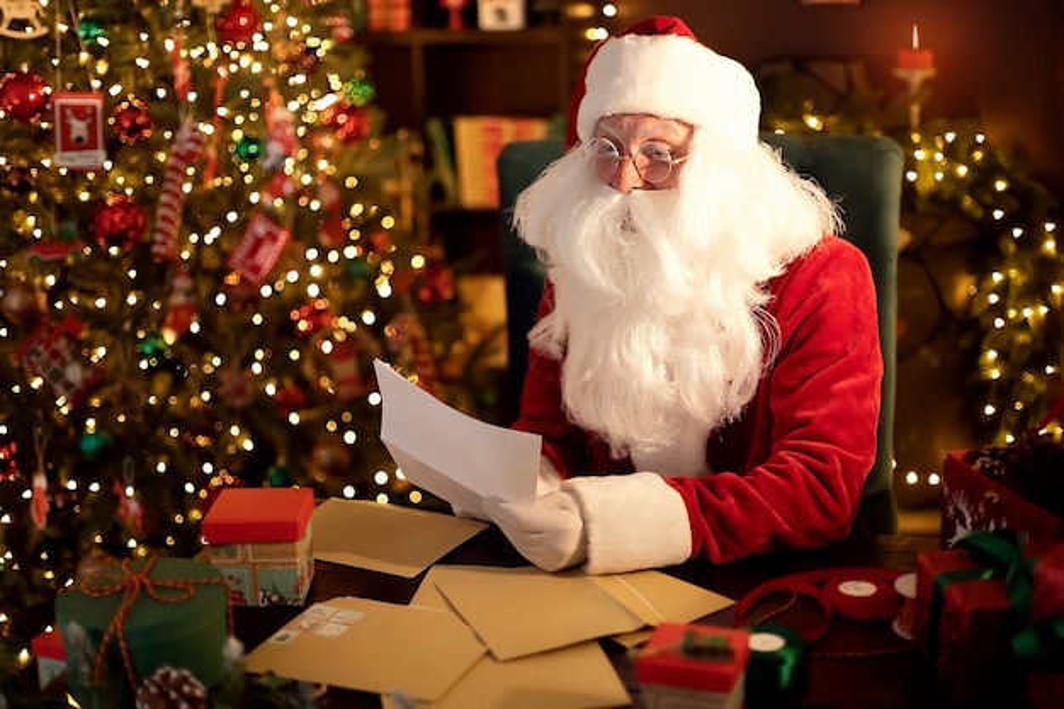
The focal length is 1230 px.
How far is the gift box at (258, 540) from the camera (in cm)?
143.2
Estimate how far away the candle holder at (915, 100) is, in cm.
315.0
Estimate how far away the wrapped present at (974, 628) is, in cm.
119.8
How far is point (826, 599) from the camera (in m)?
1.412
